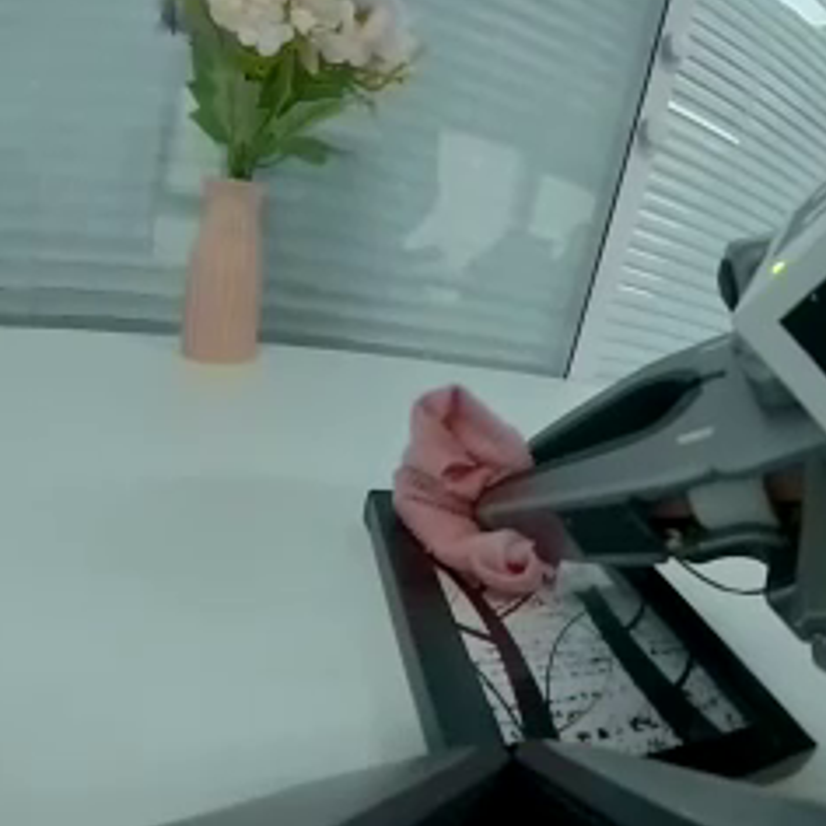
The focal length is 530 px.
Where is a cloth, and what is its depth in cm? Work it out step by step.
Pixel: (460, 453)
Opposite edges: (446, 390), (481, 583)
Size in pixels = √((481 - 446)² + (583 - 390)²) = 196 px
Real size ≈ 7.0 cm
Distance = focal length × real size / size in pixels = 530 × 7.0 / 196 = 18.9 cm
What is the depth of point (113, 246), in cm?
36.3
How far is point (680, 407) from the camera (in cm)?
15.4
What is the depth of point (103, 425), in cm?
23.6
